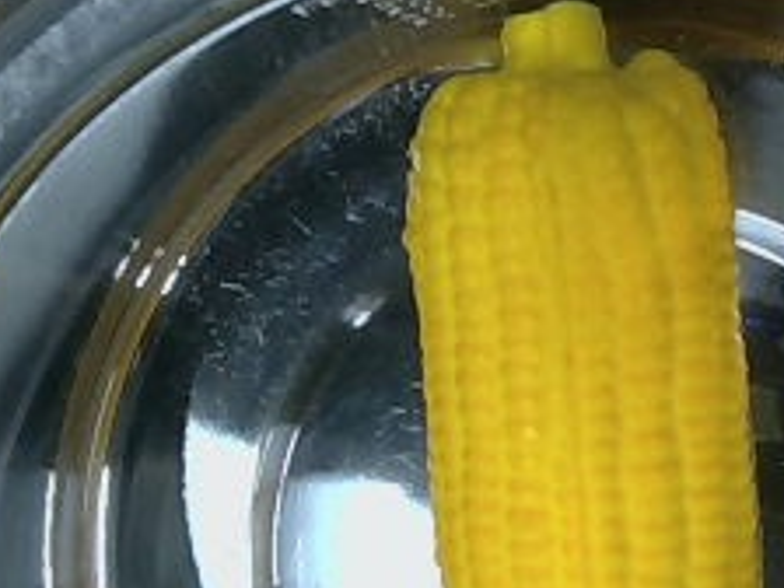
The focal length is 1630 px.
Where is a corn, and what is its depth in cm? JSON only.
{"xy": [575, 201], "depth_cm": 22.7}
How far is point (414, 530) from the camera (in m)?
0.303
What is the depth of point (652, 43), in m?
0.240
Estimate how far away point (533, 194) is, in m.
0.227
